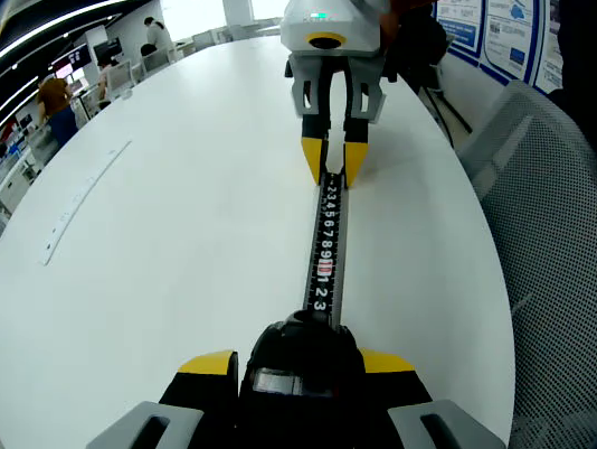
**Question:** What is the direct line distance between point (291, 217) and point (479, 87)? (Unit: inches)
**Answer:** around 77.4 inches

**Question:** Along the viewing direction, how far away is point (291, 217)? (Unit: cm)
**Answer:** around 21.5 centimetres

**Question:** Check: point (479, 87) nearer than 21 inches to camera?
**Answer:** no

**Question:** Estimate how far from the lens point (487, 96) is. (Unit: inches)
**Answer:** around 43.8 inches

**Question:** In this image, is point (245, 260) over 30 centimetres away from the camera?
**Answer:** no

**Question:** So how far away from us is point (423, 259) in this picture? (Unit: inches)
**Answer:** around 7.0 inches

